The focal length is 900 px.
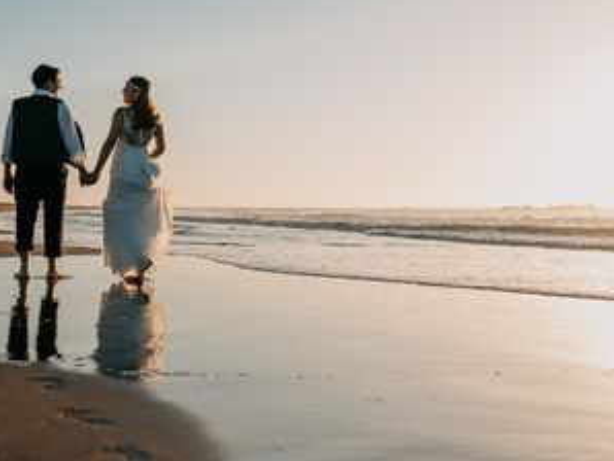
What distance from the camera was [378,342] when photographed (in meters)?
6.77

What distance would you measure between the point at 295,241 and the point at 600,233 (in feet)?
44.4

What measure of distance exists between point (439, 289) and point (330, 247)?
9.80 metres

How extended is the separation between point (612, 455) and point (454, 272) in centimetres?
1053

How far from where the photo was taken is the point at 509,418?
438 cm

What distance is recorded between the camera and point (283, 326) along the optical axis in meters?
7.53

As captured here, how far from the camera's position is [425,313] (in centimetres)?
870

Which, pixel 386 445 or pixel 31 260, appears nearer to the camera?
pixel 386 445

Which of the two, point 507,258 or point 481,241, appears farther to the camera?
point 481,241

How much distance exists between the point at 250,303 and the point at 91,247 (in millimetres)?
10263

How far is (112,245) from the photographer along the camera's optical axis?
11013 millimetres

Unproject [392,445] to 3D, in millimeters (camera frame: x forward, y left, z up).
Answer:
(3863, -365, -900)

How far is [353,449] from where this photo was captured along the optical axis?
12.5ft

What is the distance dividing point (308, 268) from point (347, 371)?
350 inches

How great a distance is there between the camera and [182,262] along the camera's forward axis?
619 inches

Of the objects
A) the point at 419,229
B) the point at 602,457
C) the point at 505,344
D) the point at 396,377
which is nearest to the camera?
the point at 602,457

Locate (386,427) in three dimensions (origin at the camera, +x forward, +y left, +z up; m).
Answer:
(4.19, -0.37, -0.89)

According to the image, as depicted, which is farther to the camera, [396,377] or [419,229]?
[419,229]

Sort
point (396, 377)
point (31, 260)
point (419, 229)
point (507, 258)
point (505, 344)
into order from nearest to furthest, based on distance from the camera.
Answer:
point (396, 377) → point (505, 344) → point (31, 260) → point (507, 258) → point (419, 229)

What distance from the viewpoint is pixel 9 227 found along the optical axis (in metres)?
30.8

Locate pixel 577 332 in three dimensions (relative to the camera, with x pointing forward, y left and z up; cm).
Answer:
(757, -229, -87)

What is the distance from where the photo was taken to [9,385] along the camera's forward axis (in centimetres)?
485

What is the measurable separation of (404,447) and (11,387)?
2133 millimetres
